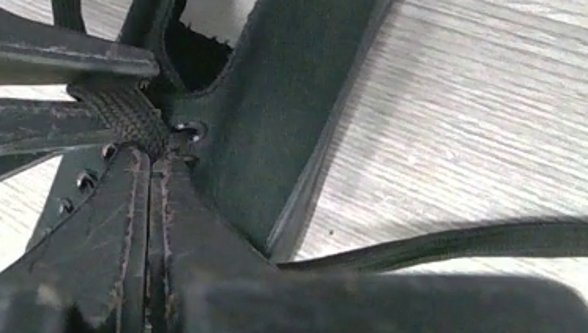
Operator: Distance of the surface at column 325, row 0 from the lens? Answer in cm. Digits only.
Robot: 18.6
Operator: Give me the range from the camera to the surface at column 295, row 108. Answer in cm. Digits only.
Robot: 20.2
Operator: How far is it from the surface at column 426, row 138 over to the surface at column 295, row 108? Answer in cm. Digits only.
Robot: 5.1
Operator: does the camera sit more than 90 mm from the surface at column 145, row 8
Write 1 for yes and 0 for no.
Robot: 1
